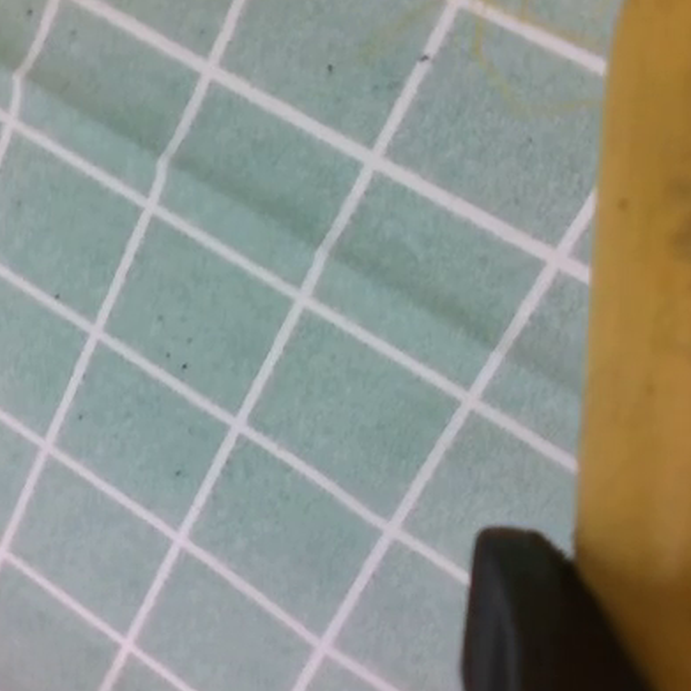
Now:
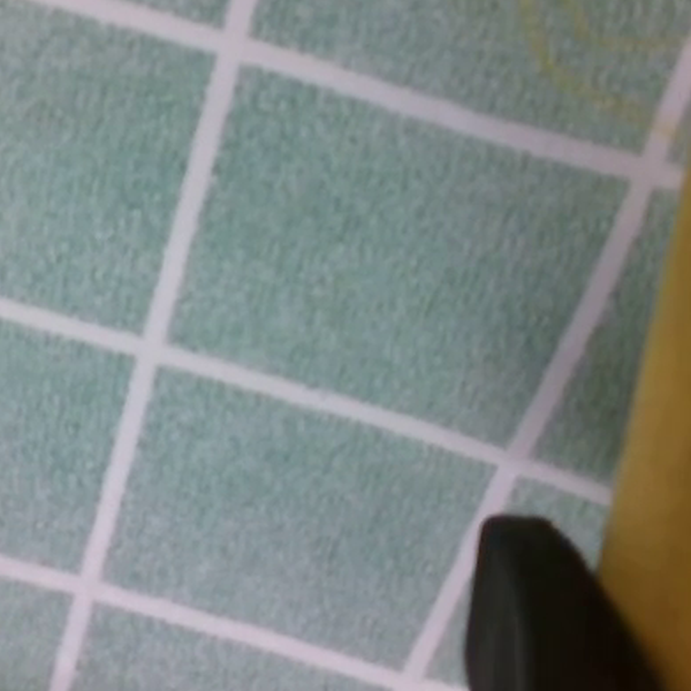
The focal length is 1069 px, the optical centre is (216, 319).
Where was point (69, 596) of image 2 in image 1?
[543, 263]
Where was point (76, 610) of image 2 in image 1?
[544, 274]
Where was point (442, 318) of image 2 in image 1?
out of view
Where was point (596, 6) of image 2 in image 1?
out of view
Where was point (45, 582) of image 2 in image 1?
[530, 249]
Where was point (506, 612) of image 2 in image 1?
on the gripper
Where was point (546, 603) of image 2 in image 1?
on the gripper
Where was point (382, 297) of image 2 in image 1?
out of view
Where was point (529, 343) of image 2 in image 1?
out of view
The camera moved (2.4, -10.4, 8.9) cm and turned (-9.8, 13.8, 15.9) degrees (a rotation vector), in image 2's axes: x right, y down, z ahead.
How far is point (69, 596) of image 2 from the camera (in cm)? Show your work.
In image 1: (543, 263)
Lens distortion: small
With the camera's turn undone = (543, 263) rotated by (9.8, -13.8, -15.9) degrees = (232, 32)
Shift in y = 32 - 596 = -564 px
Pixels from centre = 32 - 319 = -287 px
Depth = (focal length * move down - pixels from centre * move ahead) / shift = (1069 * (-10.4) - (-287) * 8.9) / (-564) = (-11117.6 - (-2554.3)) / (-564) = -8563.3 / (-564) = 15.2 cm
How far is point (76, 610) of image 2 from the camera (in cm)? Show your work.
In image 1: (544, 274)
Lens distortion: small
With the camera's turn undone = (544, 274) rotated by (9.8, -13.8, -15.9) degrees = (235, 42)
Shift in y = 42 - 610 = -568 px
Pixels from centre = 42 - 319 = -277 px
Depth = (focal length * move down - pixels from centre * move ahead) / shift = (1069 * (-10.4) - (-277) * 8.9) / (-568) = (-11117.6 - (-2465.3)) / (-568) = -8652.3 / (-568) = 15.2 cm
